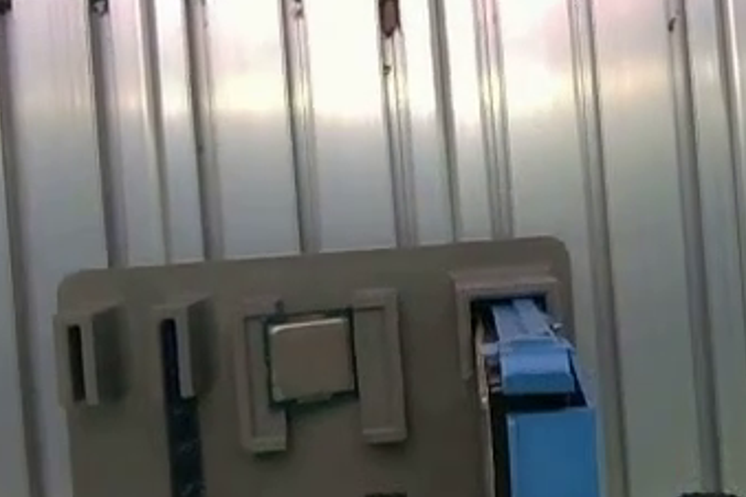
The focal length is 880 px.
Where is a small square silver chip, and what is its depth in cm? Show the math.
Location: (313, 359)
Endpoints: (307, 316), (314, 401)
Apparent size = √((314 − 307)² + (401 − 316)²) = 85 px
Actual size ≈ 3.4 cm
Distance from the camera = focal length × actual size ÷ apparent size = 880 × 3.4 ÷ 85 = 35.2 cm
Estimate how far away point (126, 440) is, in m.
0.351
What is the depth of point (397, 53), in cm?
37.3
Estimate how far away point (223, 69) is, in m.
0.362
